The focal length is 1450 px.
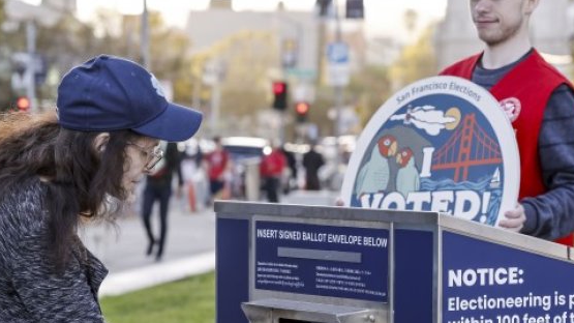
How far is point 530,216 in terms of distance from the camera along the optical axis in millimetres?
4157

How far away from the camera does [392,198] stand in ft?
14.6

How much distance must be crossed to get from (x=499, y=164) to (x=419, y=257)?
0.80 metres

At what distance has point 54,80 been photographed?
5845cm

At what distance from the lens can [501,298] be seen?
3603 millimetres

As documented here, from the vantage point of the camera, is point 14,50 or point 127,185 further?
point 14,50

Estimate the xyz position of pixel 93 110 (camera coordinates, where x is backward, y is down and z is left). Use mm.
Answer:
(-3383, -120, 452)

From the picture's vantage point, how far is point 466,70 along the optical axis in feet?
15.5

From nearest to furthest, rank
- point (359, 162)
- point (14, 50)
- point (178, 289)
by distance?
point (359, 162)
point (178, 289)
point (14, 50)

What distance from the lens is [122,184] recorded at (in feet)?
11.2

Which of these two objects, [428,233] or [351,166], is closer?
[428,233]

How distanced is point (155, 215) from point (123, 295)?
20.0m

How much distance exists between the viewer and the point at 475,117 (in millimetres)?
4290

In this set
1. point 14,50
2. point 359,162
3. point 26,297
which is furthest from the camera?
point 14,50

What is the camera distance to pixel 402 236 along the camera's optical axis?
3.54 meters

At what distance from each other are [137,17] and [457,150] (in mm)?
75768

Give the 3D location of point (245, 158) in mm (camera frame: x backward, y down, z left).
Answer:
(-46720, -83, 1336)

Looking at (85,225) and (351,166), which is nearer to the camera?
(85,225)

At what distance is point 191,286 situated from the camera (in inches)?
600

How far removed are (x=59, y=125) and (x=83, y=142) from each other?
15cm

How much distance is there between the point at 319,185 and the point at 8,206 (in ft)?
101

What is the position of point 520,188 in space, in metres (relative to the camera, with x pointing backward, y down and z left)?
(-4.46, 0.08, -0.72)

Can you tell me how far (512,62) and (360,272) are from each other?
125 centimetres
